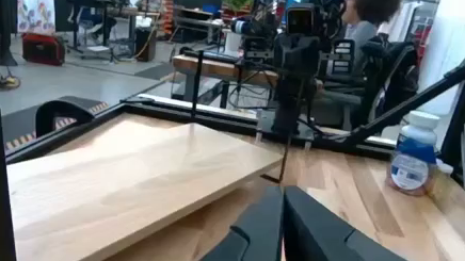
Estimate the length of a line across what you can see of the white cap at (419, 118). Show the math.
True size ≈ 5.0 cm
Edge pixels: (408, 116), (437, 123)
Apparent size = √((437 − 408)² + (123 − 116)²) = 30 px
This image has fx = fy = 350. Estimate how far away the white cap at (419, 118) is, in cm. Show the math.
Distance = focal length × true size / apparent size = 350 × 5.0 / 30 = 58.3 cm
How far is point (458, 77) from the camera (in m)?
0.687
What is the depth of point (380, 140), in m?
0.812
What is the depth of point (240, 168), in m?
0.492
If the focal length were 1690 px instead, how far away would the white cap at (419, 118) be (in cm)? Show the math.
Distance = focal length × true size / apparent size = 1690 × 5.0 / 30 = 281.7 cm
